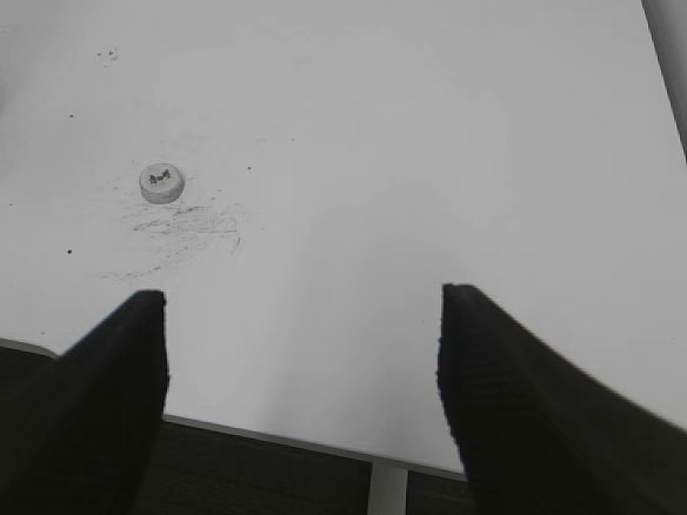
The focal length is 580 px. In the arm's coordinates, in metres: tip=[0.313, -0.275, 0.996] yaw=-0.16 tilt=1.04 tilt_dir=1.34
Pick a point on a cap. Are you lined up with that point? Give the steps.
Cap: pixel (161, 181)
Going straight down, the gripper lands at: (251, 506)
Offset right in the picture ≈ -0.074 m
Offset up in the picture ≈ 0.209 m
Picture right, in the arm's axes = (cos(yaw), sin(yaw)) = (cos(-0.16), sin(-0.16)) = (0.987, -0.159)
Picture up, in the arm's axes = (-sin(yaw), cos(yaw)) = (0.159, 0.987)
Move = offset right × picture right + offset up × picture up = -0.074 × (0.987, -0.159) + 0.209 × (0.159, 0.987) = (-0.040, 0.218) m
Goal = tip + move = (0.313, -0.275) + (-0.040, 0.218) = (0.273, -0.057) m
Length of the move = √((-0.040)² + 0.218²) = 0.222 m
Lined up (within 0.02 m)? 0.222 ≥ 0.02, so no
